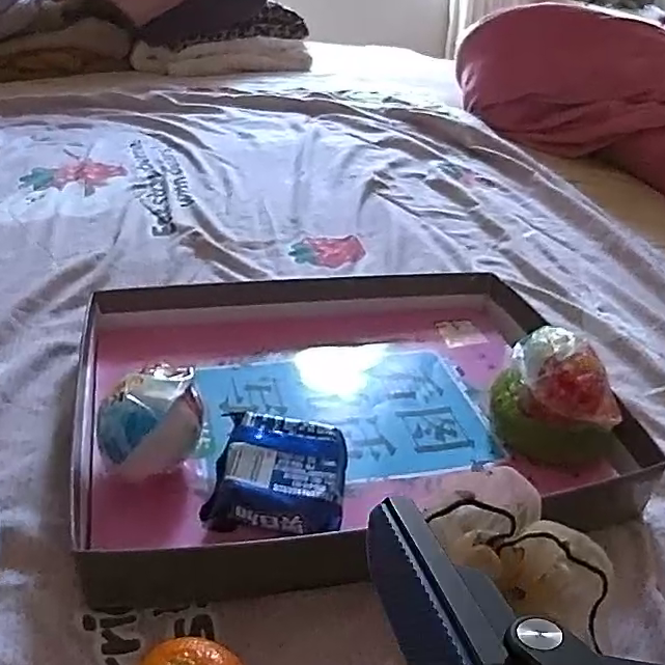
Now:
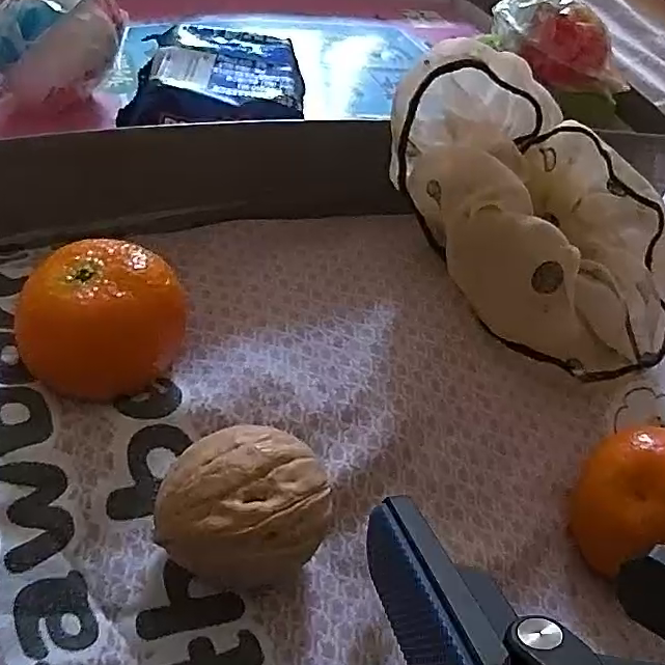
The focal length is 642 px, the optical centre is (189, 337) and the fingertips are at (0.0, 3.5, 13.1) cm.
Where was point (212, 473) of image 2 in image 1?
out of view
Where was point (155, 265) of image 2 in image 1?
[228, 662]
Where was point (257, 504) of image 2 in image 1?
out of view
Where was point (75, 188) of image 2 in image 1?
[169, 573]
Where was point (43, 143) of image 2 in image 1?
[146, 553]
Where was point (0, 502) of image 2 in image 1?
out of view
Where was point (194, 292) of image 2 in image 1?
[254, 664]
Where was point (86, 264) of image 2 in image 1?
[183, 663]
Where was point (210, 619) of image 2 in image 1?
out of view
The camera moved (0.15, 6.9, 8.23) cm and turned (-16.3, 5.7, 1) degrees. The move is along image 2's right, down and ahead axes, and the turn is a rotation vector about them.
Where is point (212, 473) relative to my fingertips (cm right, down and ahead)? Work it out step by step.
In image 1: out of view, so can't triangulate
Depth ≈ 11.7 cm
Right of the camera = (x - centre x) * depth / focal length = (212 - 189) * 11.7 / 642 = 0.4 cm
Down from the camera = (y - centre y) * depth / focal length = (473 - 337) * 11.7 / 642 = 2.5 cm
From the fingertips = (right, down, depth) - fingertips = (0.4, 2.5, 11.7) - (0.0, 3.5, 13.1) = (0.4, -1.0, -1.4) cm
Between the fingers? maybe
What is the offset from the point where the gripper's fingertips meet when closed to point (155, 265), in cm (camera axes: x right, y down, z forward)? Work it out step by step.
In image 1: (228, 662)
Lens distortion: too large to triangulate
Depth ≈ 14.9 cm
Right of the camera = (x - centre x) * depth / focal length = (155 - 189) * 14.9 / 642 = -0.8 cm
Down from the camera = (y - centre y) * depth / focal length = (265 - 337) * 14.9 / 642 = -1.7 cm
From the fingertips = (right, down, depth) - fingertips = (-0.8, -1.7, 14.9) - (0.0, 3.5, 13.1) = (-0.8, -5.2, 1.8) cm
Between the fingers? no
